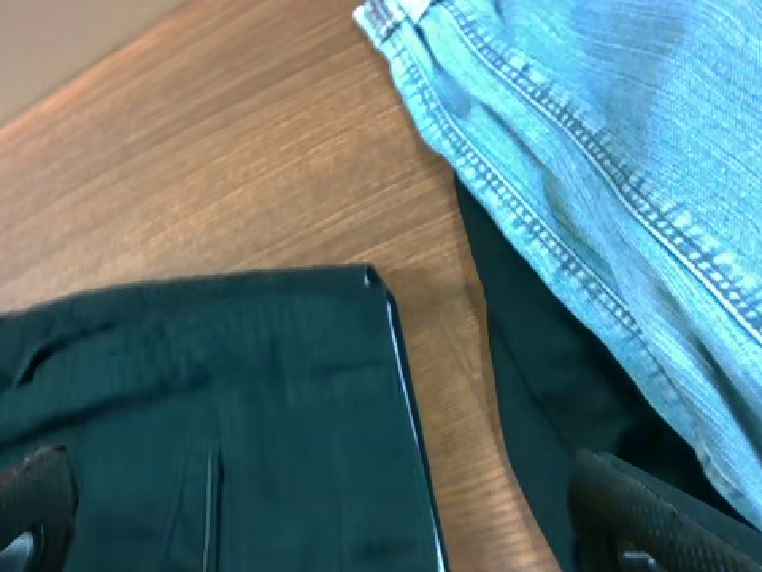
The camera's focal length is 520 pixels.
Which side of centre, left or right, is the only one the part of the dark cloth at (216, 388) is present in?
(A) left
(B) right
(A)
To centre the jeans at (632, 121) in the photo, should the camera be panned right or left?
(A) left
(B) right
(B)
